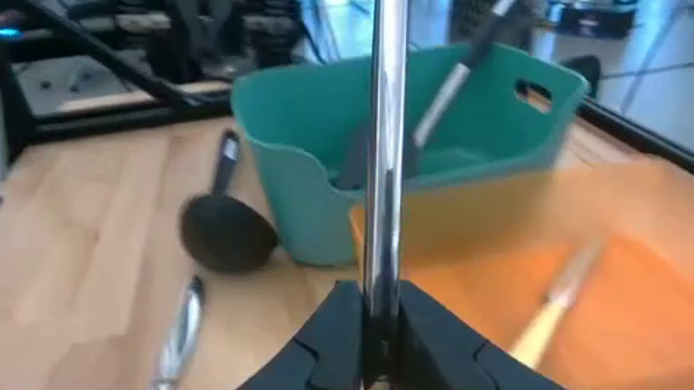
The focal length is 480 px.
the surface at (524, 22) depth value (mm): 526
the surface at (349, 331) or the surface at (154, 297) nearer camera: surface at (349, 331)
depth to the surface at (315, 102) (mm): 470
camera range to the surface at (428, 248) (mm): 376
